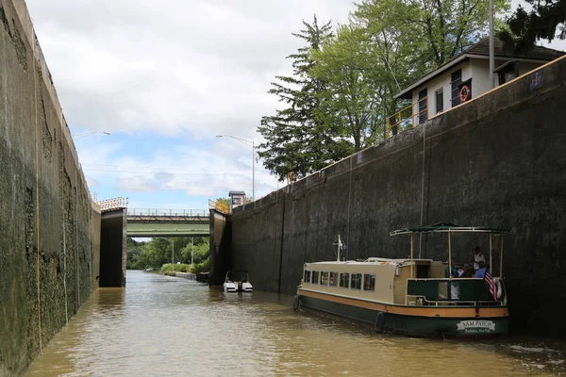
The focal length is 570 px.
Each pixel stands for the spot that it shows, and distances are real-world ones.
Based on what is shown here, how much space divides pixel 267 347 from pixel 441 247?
7461 mm

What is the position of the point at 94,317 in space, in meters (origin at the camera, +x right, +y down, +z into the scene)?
(-7.72, 5.29, 23.52)

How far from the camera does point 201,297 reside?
36.0 m

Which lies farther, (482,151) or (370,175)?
(370,175)

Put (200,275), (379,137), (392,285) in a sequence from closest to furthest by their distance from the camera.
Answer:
(392,285)
(379,137)
(200,275)

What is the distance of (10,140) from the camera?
9.40 m

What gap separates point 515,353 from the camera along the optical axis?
511 inches

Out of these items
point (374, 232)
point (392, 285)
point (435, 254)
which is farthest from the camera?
point (374, 232)

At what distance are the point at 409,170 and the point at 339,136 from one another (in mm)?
29319

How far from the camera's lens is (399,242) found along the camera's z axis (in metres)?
22.3

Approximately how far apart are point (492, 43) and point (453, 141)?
6.60 metres

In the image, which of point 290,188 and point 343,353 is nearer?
point 343,353

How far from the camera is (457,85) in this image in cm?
2836

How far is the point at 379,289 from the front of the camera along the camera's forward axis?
17.4 meters

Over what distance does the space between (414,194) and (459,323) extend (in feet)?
25.2

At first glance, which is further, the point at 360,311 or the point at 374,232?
the point at 374,232

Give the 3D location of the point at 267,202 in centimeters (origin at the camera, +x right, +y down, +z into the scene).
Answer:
(-120, 106, 4422)

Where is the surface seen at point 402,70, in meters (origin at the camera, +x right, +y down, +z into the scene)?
(8.66, -8.59, 41.59)

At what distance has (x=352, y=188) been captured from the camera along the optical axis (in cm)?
2827

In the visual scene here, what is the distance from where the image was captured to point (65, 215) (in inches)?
762

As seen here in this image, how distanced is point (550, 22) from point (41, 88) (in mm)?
15735

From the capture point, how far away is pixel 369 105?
46.8 meters

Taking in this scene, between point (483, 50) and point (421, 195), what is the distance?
401 inches
